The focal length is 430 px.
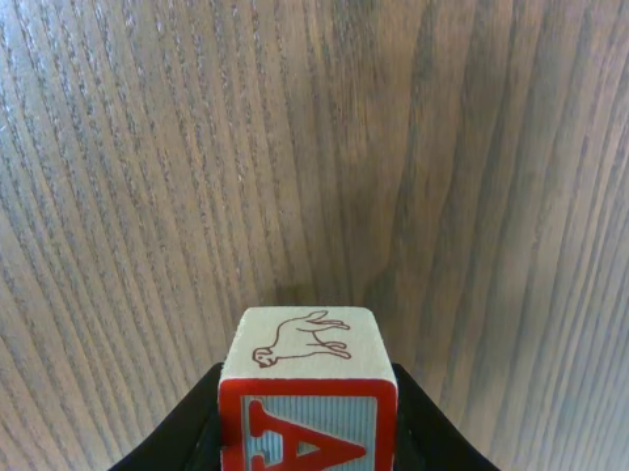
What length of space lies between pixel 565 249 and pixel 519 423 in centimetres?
8.0

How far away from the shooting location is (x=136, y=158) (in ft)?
0.300

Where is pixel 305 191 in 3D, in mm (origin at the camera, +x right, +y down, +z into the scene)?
(-2, -11, 107)

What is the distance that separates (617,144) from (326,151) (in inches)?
3.76

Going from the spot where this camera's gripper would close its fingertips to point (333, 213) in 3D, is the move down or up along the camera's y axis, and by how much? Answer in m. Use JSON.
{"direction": "up", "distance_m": 0.040}

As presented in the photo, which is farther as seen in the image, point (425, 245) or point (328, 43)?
point (425, 245)

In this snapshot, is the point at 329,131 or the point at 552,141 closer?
the point at 329,131

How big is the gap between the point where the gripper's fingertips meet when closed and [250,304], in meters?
0.028

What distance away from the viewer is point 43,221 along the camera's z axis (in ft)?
0.297

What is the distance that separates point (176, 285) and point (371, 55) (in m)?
0.073

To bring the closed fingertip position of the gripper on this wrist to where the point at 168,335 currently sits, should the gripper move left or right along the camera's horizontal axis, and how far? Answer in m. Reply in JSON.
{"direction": "left", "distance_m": 0.035}

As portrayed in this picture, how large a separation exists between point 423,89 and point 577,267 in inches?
3.58

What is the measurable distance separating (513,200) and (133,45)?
109 millimetres

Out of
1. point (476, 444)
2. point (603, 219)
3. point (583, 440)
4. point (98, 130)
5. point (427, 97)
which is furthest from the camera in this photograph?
point (583, 440)

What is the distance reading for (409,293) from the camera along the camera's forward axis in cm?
13.0

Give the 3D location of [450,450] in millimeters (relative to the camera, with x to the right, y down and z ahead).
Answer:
(19, 30, 59)

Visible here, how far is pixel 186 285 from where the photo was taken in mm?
107

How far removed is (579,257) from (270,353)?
0.402ft

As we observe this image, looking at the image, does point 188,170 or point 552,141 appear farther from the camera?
point 552,141

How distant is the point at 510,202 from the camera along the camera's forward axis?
0.129 meters

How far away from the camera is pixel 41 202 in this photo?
3.50 inches

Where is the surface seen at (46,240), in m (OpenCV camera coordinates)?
(-0.059, 0.001, 0.092)

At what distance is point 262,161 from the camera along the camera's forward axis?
0.100m

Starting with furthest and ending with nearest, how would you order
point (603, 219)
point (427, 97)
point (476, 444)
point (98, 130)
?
point (476, 444)
point (603, 219)
point (427, 97)
point (98, 130)

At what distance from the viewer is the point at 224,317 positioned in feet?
0.374

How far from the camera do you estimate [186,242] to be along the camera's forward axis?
10.3 cm

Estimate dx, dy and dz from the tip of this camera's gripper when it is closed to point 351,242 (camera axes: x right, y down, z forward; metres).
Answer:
(0.014, -0.032, 0.022)
